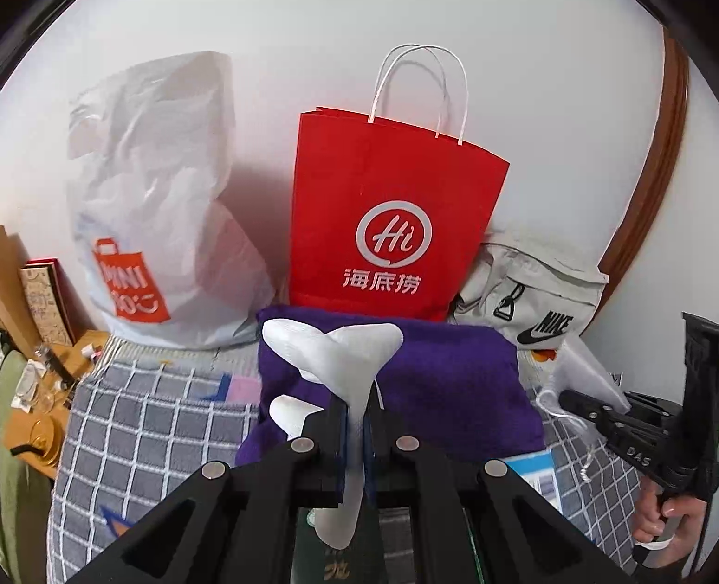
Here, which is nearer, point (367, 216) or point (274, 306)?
point (367, 216)

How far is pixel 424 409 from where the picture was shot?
1.046 ft

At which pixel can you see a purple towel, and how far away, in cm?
[453,379], 35.9 cm

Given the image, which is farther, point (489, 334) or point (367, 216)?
point (489, 334)

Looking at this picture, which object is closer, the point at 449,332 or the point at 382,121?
the point at 382,121

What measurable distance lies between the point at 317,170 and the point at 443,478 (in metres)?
0.267

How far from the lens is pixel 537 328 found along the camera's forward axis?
40.1 centimetres

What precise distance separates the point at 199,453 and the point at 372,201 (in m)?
0.316

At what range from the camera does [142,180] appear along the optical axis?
0.161m

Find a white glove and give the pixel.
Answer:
[341, 351]

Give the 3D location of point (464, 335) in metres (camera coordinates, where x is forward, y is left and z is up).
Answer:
(0.399, -0.156, -0.062)

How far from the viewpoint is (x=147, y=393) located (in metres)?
0.248

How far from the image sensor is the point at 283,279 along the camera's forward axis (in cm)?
37.2

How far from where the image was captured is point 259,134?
321mm

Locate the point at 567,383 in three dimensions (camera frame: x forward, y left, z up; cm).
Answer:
(19.0, -18.2, -7.4)

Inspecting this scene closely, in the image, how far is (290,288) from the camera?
0.359 m

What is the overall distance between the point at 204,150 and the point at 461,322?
426 millimetres

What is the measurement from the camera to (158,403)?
246 millimetres

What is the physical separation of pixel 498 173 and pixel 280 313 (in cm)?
30.4
